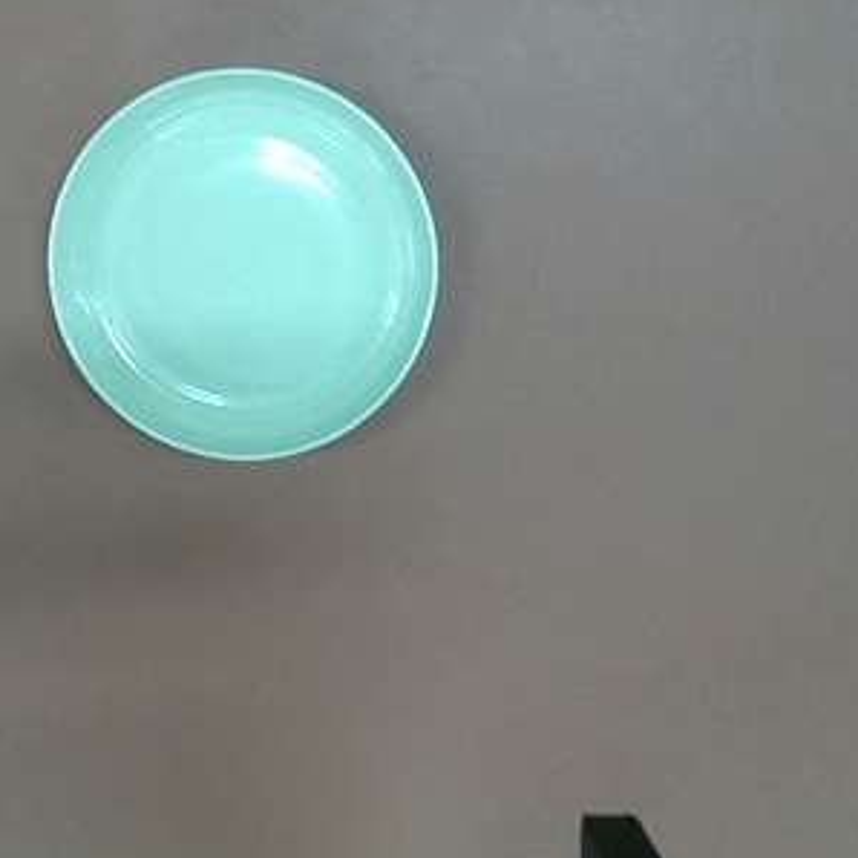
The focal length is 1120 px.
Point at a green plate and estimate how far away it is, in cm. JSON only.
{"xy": [243, 263], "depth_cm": 58.7}
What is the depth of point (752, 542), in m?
0.620
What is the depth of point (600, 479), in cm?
61.4
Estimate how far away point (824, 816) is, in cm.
65.8
